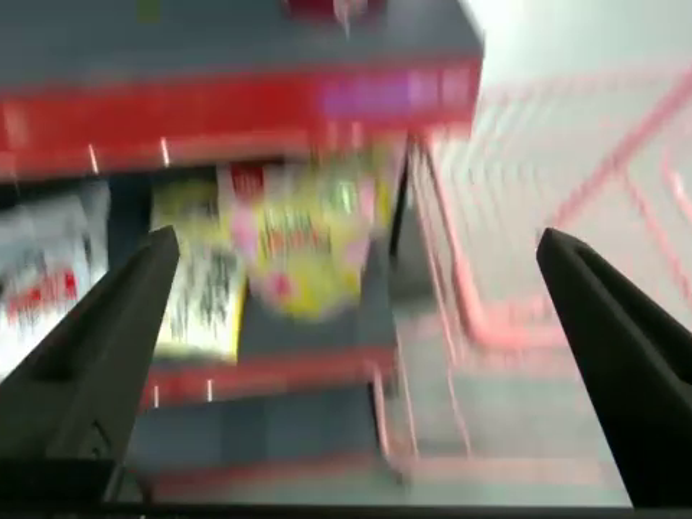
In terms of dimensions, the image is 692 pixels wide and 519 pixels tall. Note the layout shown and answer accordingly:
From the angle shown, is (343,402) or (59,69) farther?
(343,402)

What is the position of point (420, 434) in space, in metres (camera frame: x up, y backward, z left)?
(-0.373, -1.021, -0.155)

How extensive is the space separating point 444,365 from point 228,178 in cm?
77.1

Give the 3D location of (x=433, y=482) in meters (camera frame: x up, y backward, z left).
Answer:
(-0.462, -0.994, -0.178)

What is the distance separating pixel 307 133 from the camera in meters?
0.267

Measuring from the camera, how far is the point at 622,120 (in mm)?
1624

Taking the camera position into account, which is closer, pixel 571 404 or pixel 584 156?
pixel 571 404

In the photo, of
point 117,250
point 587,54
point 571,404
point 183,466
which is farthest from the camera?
point 587,54

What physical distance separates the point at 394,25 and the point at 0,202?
0.696 meters

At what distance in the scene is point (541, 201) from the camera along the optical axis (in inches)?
57.06

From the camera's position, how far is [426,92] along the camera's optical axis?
26.8cm

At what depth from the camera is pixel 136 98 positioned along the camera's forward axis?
9.55 inches

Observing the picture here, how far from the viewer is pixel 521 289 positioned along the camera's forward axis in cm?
130.9

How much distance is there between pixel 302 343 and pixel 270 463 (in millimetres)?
415

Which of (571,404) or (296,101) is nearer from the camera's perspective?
(296,101)

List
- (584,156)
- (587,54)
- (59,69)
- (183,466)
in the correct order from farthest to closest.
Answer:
1. (587,54)
2. (584,156)
3. (183,466)
4. (59,69)

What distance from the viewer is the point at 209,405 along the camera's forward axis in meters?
0.944

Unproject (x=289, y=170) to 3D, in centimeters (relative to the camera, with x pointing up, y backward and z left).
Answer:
(9.6, -51.2, 6.3)

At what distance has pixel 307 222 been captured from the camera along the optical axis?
0.518 m

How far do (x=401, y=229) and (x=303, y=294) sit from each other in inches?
27.55

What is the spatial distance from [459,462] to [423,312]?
0.340m

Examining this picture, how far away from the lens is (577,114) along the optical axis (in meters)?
1.636

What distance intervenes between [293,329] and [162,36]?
1.379ft
